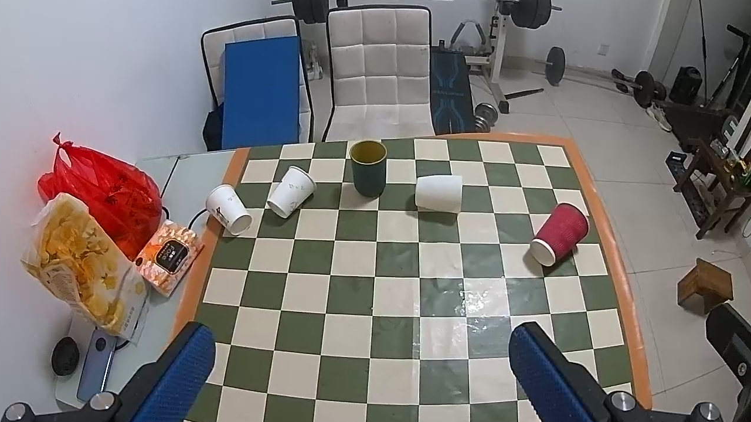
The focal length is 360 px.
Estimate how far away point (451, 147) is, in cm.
84.2
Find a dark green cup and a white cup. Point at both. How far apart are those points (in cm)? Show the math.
Dark green cup: pixel (368, 169), depth ≈ 69.8 cm
White cup: pixel (438, 192), depth ≈ 67.8 cm
Offset in the image plane ≈ 14.3 cm
Depth offset = 69.8 − 67.8 = 2.0 cm
Straight-line distance = √(offset in the image plane² + depth offset²) = √(14.3² + 2.0²) = 14.4 cm
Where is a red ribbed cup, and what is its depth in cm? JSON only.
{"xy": [560, 233], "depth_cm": 59.2}
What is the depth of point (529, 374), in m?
0.09
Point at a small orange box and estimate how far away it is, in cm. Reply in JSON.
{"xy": [169, 251], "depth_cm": 63.9}
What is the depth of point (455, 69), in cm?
201.9
